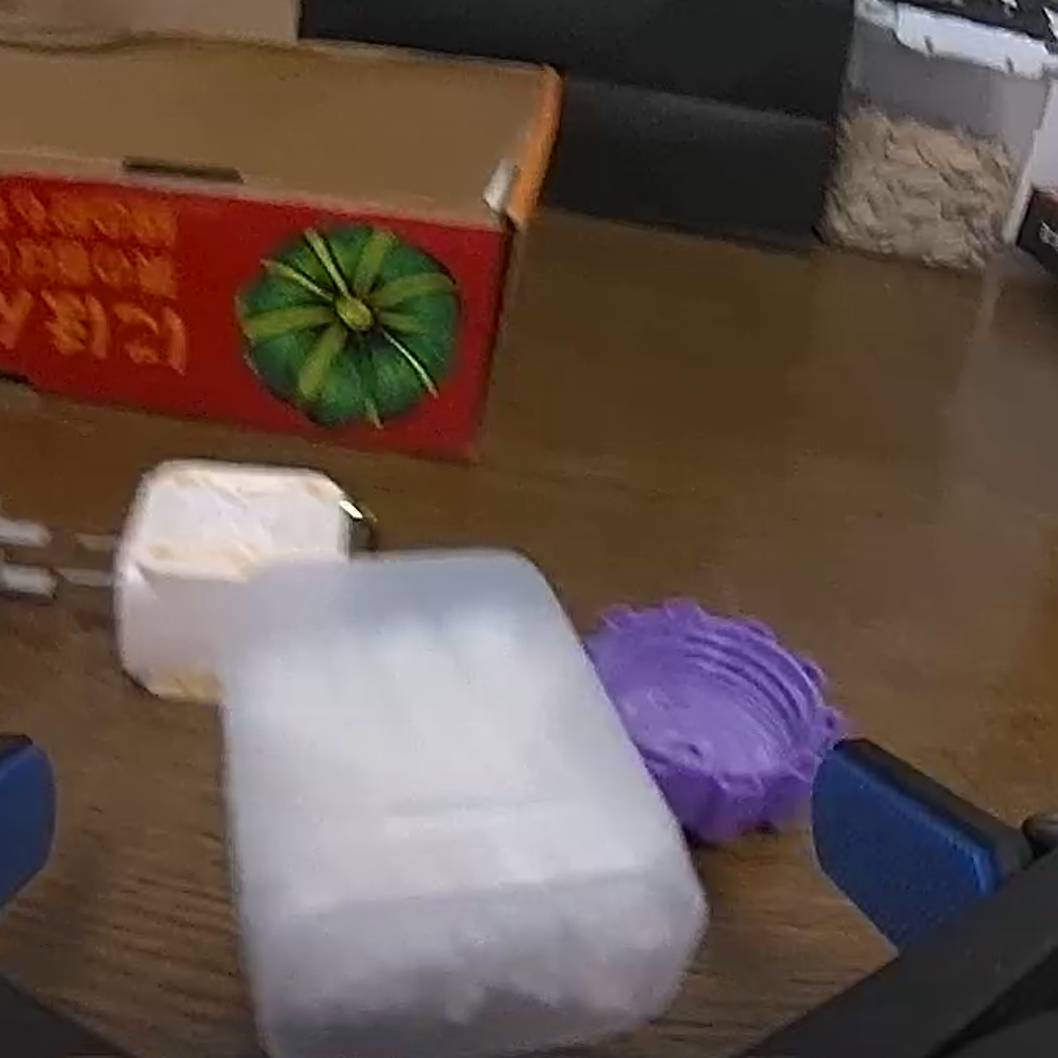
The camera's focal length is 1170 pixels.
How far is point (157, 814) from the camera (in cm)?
20.2
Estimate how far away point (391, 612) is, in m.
0.196
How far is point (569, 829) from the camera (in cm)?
15.4
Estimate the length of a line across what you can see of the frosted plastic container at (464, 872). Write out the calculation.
Real span: about 6.1 cm
Opposite edges: (229, 830), (652, 784)
Apparent span = sqrt((652 - 229)^2 + (830 - 784)^2) = 425 px
